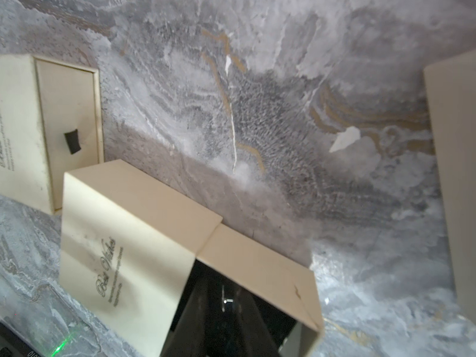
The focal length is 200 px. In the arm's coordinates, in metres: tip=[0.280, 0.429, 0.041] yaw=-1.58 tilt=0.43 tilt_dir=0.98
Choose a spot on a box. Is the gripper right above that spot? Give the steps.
Box: at (26, 98)
Spot straight below the gripper: (239, 257)
Gap right in the picture ≈ -0.103 m
Gap up in the picture ≈ 0.084 m
Picture right, in the arm's axes = (cos(yaw), sin(yaw)) = (cos(-1.58), sin(-1.58)) = (-0.009, -1.000)
Picture up, in the arm's axes = (-sin(yaw), cos(yaw)) = (1.000, -0.009)
Move = gap right · picture right + gap up · picture up = -0.103 · (-0.009, -1.000) + 0.084 · (1.000, -0.009) = (0.085, 0.102) m
New position = tip + move = (0.280, 0.429) + (0.085, 0.102) = (0.365, 0.531) m
Distance to move = √(0.085² + 0.102²) = 0.133 m
Lined up (within 0.02 m)? 0.133 ≥ 0.02, so no
